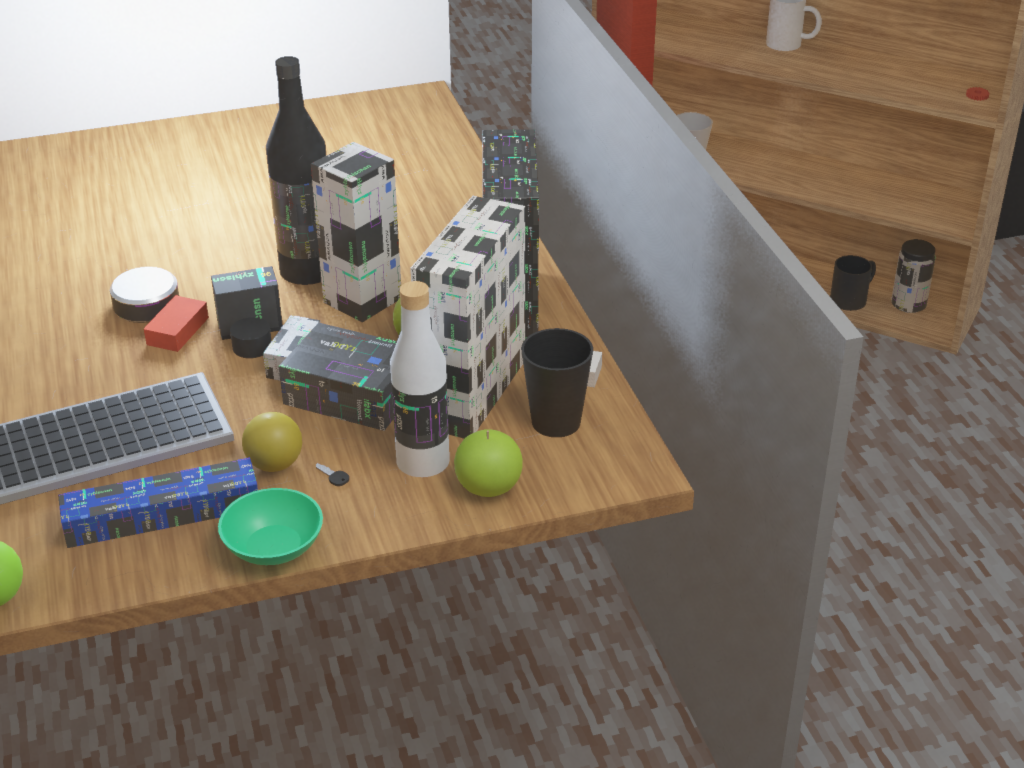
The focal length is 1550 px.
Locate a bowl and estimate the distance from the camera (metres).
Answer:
(270, 525), 1.655 metres

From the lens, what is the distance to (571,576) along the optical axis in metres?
2.62

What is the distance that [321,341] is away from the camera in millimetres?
1835

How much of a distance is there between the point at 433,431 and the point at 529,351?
156 mm

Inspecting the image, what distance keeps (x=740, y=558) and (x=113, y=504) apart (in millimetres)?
839

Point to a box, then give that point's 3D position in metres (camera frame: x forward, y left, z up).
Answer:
(357,230), at (1.887, 0.189, 0.187)

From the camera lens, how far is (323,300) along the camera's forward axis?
2.00 m

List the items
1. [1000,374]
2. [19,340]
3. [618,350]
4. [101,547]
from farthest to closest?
[1000,374]
[618,350]
[19,340]
[101,547]

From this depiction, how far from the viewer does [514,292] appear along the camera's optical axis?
1.80 metres

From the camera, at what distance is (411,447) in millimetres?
1700

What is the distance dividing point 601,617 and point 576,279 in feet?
1.83

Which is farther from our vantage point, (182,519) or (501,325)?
(501,325)

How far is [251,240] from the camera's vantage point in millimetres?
2128

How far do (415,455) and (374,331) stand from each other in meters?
0.29

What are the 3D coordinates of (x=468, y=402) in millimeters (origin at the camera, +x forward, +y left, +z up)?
(1742, 49, -21)

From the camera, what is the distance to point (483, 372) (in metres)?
1.76

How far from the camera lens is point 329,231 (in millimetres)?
1920

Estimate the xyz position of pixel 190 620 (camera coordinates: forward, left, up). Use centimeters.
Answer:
(254.0, 52.8, -38.9)
